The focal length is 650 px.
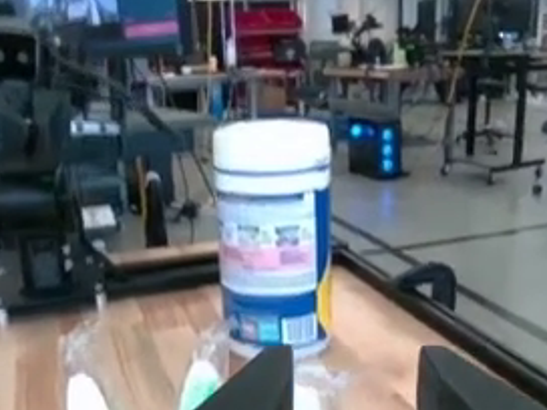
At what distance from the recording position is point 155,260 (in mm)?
852

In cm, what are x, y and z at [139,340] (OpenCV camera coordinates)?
(-13.6, 13.9, 66.4)

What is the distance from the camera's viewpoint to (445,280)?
0.743 m

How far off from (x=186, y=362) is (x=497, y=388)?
21.79 inches

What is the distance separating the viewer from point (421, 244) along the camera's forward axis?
371.6 cm

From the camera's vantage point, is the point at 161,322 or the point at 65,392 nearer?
the point at 65,392

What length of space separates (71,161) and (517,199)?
175.21 inches

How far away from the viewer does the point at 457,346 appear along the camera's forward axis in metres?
0.633

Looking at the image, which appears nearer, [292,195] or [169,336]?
[292,195]

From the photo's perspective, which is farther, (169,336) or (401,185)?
(401,185)

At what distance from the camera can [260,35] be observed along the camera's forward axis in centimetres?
571.2

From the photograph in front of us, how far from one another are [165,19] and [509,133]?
5.013 meters

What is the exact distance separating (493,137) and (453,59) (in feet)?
2.599

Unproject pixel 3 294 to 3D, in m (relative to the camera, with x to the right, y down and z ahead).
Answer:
(-0.305, 0.102, 0.741)

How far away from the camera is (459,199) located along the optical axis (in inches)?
182.84

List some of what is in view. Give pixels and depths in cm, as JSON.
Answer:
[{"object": "canister", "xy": [272, 232], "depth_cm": 57.1}]

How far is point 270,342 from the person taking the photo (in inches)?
23.55

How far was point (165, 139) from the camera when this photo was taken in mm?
1295
